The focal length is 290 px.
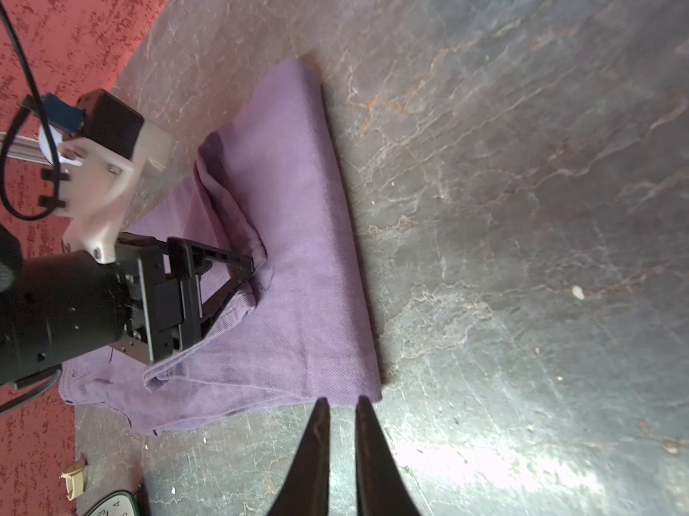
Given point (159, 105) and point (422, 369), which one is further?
point (159, 105)

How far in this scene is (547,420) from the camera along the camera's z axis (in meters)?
0.15

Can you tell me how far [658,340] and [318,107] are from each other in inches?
8.96

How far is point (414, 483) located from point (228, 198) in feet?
0.80

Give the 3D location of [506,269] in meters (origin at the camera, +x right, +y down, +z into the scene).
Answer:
(0.086, 0.006, 0.158)

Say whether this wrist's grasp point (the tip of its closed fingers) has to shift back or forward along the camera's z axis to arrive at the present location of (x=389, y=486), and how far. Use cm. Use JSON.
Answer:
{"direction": "back", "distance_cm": 3.3}

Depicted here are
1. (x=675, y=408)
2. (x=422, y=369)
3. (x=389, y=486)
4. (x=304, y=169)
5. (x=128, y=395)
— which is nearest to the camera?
(x=389, y=486)

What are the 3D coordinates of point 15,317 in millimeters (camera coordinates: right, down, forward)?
(-155, 26, 134)

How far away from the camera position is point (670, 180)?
4.89 inches

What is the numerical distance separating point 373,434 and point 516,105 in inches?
6.53

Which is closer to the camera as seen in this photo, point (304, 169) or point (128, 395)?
point (304, 169)

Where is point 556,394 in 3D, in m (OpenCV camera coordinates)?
(0.103, 0.062, 0.146)

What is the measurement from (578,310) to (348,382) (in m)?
0.13

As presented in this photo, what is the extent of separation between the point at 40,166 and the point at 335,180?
0.84 metres

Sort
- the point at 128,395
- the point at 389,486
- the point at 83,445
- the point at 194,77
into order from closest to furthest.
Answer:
the point at 389,486
the point at 194,77
the point at 128,395
the point at 83,445

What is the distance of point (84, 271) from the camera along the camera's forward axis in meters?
0.16

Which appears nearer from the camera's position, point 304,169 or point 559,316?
point 559,316

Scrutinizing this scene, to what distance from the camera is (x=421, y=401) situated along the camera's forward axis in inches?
7.20

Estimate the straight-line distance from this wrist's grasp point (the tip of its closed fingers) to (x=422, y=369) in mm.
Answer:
102

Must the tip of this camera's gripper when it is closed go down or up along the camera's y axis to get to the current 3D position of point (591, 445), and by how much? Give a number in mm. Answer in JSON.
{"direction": "down", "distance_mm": 33}

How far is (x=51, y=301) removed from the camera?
0.479ft

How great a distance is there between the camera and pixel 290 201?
0.723 ft

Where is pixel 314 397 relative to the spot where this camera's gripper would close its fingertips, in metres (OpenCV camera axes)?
(-0.018, 0.042, 0.107)

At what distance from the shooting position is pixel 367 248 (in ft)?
0.67

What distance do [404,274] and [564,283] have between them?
8.2 cm

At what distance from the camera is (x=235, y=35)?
0.30 meters

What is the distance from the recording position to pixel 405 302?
0.19 m
